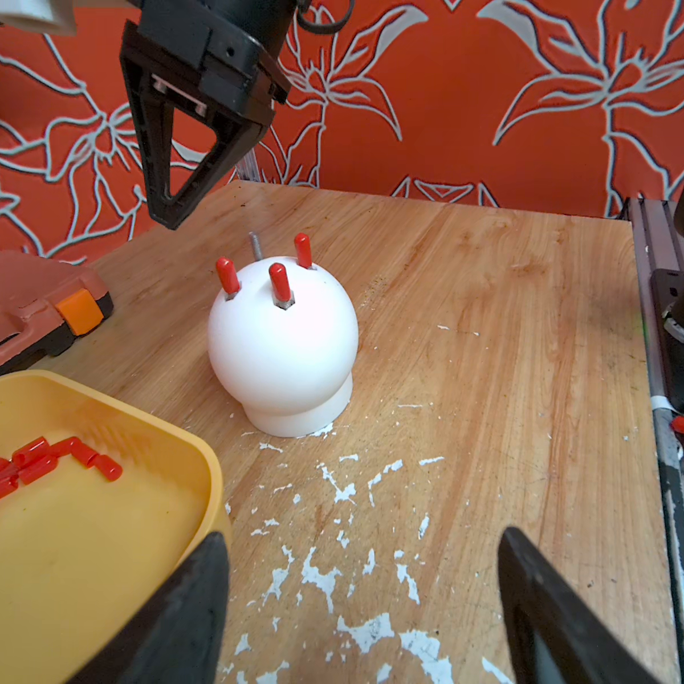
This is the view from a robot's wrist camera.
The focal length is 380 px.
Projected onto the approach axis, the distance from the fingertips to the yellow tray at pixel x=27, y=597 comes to 81mm.
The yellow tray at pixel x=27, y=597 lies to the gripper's left.
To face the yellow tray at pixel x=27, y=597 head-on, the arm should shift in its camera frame down.
